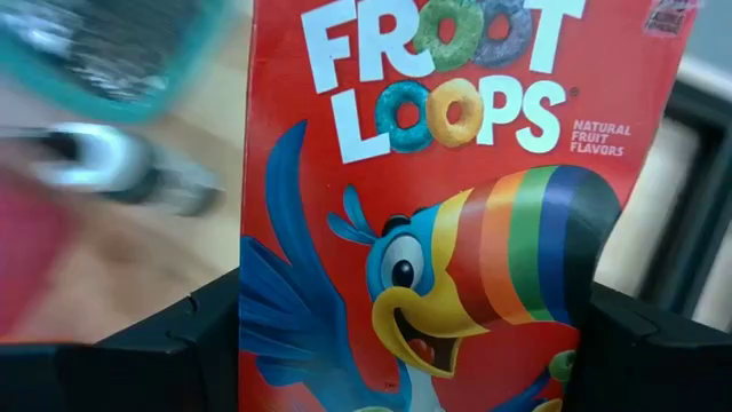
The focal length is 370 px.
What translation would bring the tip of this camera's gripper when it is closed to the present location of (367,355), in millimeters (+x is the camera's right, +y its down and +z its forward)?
(-10, 8, -44)

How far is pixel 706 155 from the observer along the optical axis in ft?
0.716

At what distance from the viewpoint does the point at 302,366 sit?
0.067 meters

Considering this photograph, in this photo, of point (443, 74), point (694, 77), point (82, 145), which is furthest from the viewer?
point (694, 77)

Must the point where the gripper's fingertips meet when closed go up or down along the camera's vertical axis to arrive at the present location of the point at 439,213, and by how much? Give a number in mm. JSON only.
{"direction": "up", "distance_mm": 17}

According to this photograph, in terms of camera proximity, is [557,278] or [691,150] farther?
[691,150]

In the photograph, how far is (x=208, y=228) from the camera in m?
0.240

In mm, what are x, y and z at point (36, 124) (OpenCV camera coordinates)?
(-228, -55, 256)

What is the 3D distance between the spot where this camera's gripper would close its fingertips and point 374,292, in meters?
0.047

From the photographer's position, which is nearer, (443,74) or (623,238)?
(443,74)

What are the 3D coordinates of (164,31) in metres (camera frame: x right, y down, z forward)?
(-0.128, -0.109, 0.235)

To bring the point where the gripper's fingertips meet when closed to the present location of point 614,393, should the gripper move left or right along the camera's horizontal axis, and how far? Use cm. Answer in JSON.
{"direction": "right", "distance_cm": 3.3}

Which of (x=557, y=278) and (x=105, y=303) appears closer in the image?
(x=557, y=278)

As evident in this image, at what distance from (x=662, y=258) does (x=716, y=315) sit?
41 millimetres

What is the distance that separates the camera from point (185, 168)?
213 millimetres

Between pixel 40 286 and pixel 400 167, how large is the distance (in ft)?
0.942

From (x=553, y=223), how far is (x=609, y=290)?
0.033m

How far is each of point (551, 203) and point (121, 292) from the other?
0.867 ft

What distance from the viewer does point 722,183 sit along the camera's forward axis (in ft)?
0.685

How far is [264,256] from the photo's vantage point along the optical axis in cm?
6.4

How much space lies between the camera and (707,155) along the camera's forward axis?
0.714ft

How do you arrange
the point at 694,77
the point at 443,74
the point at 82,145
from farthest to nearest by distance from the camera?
1. the point at 694,77
2. the point at 82,145
3. the point at 443,74

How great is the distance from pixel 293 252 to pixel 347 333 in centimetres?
1.7

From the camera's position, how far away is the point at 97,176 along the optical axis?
0.152 m

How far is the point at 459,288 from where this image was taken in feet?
0.201

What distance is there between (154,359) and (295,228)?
0.089 feet

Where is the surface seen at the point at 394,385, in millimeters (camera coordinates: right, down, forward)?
(5, 32, 66)
